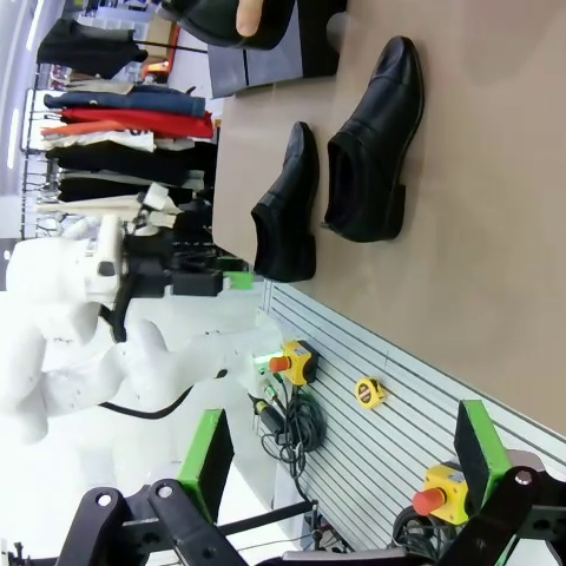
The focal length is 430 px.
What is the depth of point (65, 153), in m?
1.56
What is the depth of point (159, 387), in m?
0.87
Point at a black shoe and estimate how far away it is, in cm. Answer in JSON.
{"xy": [284, 258], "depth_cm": 68.6}
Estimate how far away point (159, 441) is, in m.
2.06
